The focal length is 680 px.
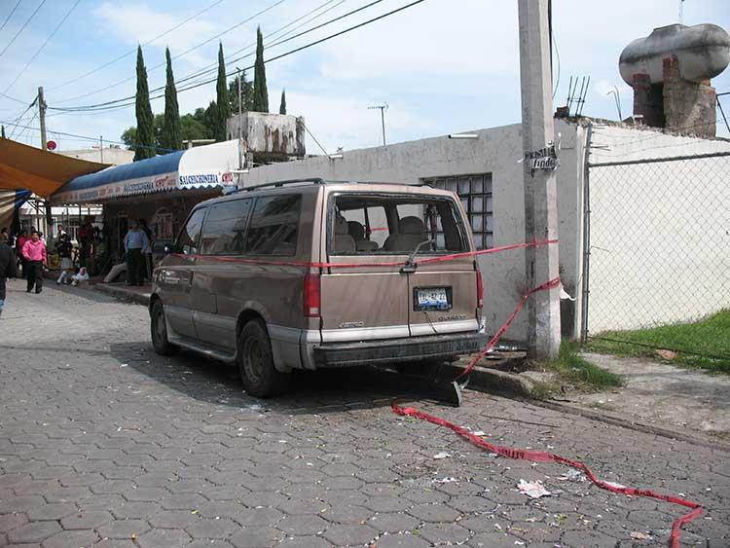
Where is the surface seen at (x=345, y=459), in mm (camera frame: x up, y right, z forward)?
(-1321, -142, 4840)

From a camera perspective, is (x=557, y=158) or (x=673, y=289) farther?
(x=673, y=289)

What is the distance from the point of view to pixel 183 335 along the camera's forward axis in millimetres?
8250

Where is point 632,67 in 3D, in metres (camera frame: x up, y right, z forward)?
(3.34, 4.33, 11.03)

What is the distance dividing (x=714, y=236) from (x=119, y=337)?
9.33m

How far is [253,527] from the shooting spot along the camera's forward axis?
372cm

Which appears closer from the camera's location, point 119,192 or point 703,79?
point 703,79

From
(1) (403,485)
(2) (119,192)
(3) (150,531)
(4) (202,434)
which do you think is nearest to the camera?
(3) (150,531)

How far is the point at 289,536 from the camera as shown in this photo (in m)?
3.60

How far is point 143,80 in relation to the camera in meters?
46.1

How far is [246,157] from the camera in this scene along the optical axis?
54.7 feet

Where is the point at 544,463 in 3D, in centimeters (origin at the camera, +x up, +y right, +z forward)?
(-132, 125, 473)

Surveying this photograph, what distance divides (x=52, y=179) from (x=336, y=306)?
18.9 metres

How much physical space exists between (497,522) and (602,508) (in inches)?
26.3

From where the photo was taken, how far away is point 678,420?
5664 millimetres

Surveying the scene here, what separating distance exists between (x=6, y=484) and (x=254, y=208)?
3456mm

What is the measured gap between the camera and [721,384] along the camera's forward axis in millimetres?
6613

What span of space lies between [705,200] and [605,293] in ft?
8.94

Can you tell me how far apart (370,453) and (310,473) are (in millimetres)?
583

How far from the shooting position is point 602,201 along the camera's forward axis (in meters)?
8.66

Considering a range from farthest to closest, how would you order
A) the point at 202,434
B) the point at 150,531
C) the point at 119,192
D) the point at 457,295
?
the point at 119,192
the point at 457,295
the point at 202,434
the point at 150,531

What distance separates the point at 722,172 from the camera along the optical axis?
413 inches

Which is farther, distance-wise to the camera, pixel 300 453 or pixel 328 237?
pixel 328 237
